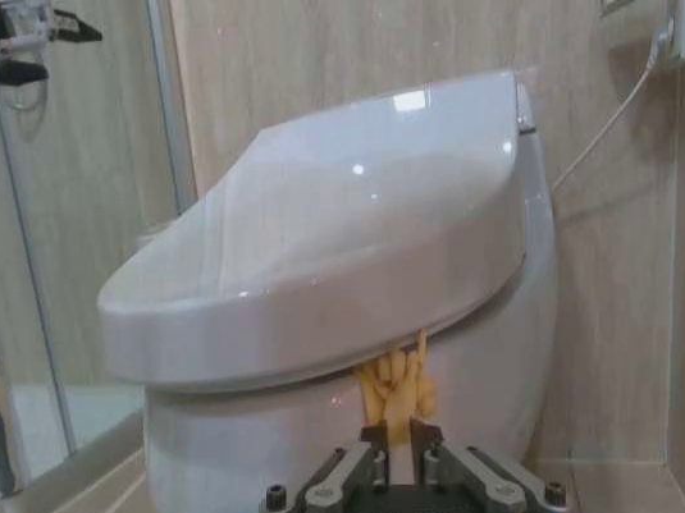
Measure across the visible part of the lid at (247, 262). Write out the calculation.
True size: about 30.7 cm
Opposite edges: (99, 303), (519, 189)
Apparent size = sqrt((519 - 99)^2 + (303 - 189)^2) = 435 px
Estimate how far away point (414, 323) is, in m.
0.24
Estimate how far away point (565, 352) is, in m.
0.83
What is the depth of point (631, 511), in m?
0.65
